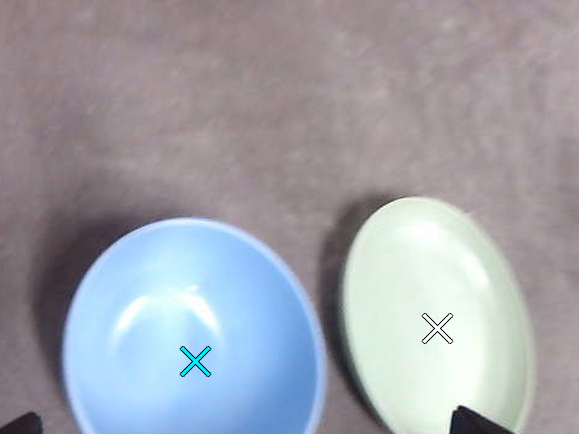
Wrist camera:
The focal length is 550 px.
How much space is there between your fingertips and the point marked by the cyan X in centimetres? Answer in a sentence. The gap from the gripper tips to the point marked by the cyan X is around 19.1cm.
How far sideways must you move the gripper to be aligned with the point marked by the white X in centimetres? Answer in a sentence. Measured sideways from the fingers, the position of the point marked by the white X is 14.5cm right.
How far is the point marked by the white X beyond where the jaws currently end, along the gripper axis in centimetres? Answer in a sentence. The along-axis distance from the fingertips to the point marked by the white X works out to 28.8cm.
